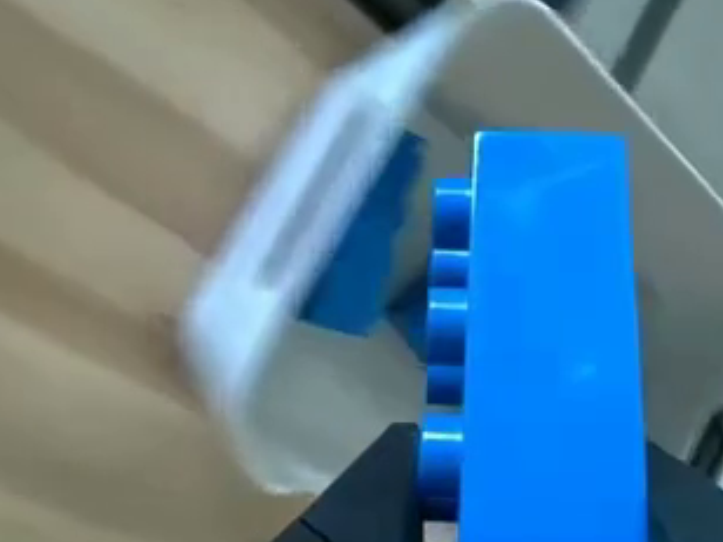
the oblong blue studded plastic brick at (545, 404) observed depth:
8 cm
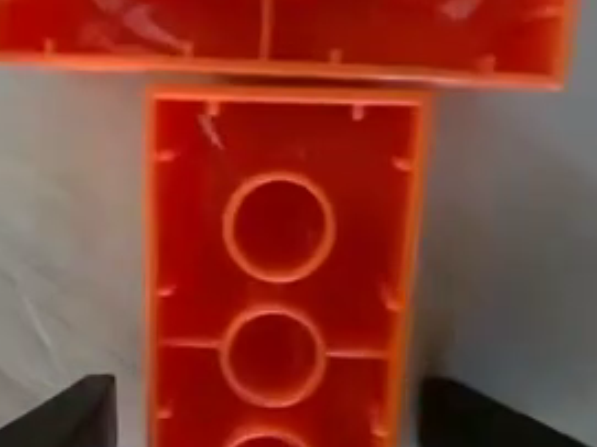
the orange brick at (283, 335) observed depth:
9 cm
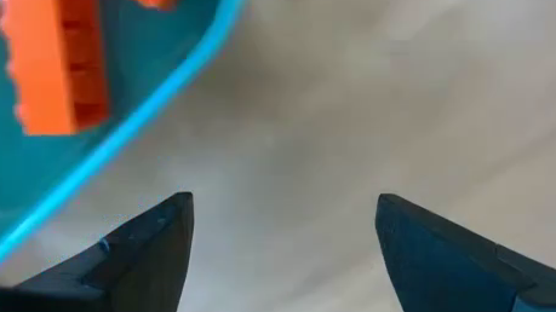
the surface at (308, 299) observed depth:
20 cm
